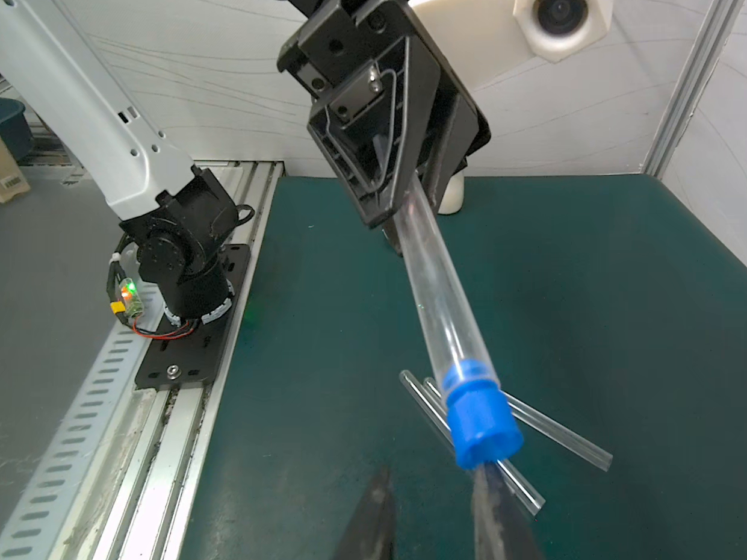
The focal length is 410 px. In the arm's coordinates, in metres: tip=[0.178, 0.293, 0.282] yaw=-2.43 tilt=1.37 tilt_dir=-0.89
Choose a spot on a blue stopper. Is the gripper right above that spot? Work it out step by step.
Blue stopper: at (483, 424)
Where the gripper would land: below the picture
Gap right in the picture ~ 0.009 m
Gap up in the picture ~ 0.006 m
Picture right, in the arm's axes = (cos(yaw), sin(yaw)) = (cos(-2.43), sin(-2.43)) = (-0.757, -0.653)
Picture up, in the arm's axes = (-sin(yaw), cos(yaw)) = (0.653, -0.757)
Move = gap right * picture right + gap up * picture up = 0.009 * (-0.757, -0.653) + 0.006 * (0.653, -0.757) = (-0.003, -0.010) m
Target = tip + move = (0.178, 0.293) + (-0.003, -0.010) = (0.175, 0.283) m
Distance to move = sqrt((-0.003)**2 + (-0.010)**2) = 0.010 m
Lined up (within 0.02 m)? 0.010 < 0.02, so yes
